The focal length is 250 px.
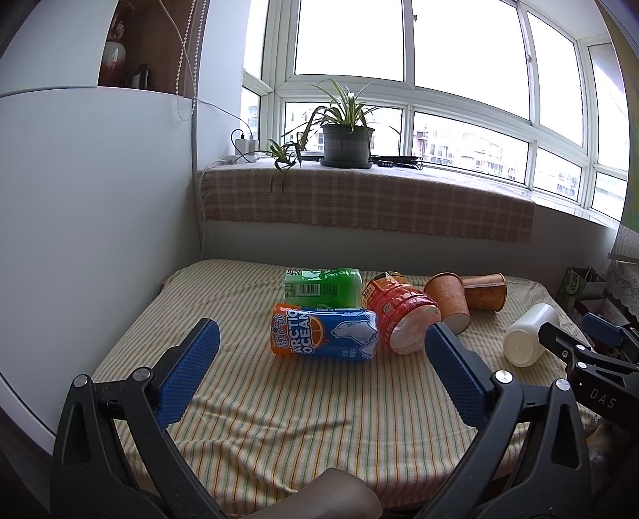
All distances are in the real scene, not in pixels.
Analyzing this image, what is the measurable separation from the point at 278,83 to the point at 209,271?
1.083 metres

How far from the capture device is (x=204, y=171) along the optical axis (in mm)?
561

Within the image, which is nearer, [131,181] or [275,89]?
[131,181]

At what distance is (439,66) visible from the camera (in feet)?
3.134

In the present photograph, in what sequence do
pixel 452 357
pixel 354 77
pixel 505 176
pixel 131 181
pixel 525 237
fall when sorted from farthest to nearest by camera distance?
pixel 505 176
pixel 354 77
pixel 525 237
pixel 131 181
pixel 452 357

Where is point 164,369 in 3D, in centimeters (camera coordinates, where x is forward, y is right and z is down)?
(6.8, -5.3, 3.8)

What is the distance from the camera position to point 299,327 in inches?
10.93

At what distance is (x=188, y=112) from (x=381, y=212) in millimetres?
539

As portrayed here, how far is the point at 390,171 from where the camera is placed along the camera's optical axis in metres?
0.608

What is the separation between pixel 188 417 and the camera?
0.651ft

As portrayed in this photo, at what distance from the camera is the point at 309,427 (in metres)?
0.208

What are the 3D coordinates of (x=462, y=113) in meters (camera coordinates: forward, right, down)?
(1.030, 0.784, -0.795)

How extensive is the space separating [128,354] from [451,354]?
0.378 metres

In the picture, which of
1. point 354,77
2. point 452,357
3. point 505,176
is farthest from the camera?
point 505,176

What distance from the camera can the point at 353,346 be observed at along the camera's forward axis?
268mm

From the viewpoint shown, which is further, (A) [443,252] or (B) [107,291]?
(A) [443,252]

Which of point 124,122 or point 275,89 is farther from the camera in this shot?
point 275,89

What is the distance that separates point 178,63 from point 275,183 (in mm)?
418

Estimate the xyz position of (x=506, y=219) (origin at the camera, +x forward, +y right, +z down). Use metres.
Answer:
(0.530, 0.504, -0.103)

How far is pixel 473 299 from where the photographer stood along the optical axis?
368mm

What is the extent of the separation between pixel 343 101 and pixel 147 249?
1.977ft

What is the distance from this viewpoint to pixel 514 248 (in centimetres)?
55.6

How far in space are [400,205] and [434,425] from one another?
1.533ft
